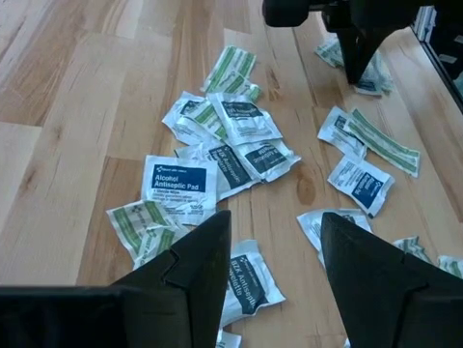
Operator: In the camera image, is it false that the white pad packet at (179, 180) isn't on the pale green-striped strip packet at (456, 266)'s right?
a: no
b: yes
Robot: a: no
Operator: To crop this photo so the pale green-striped strip packet at (456, 266) is cut out but the white pad packet at (179, 180) stays in, which side should be trimmed: right or left?
a: left
b: right
Robot: b: right
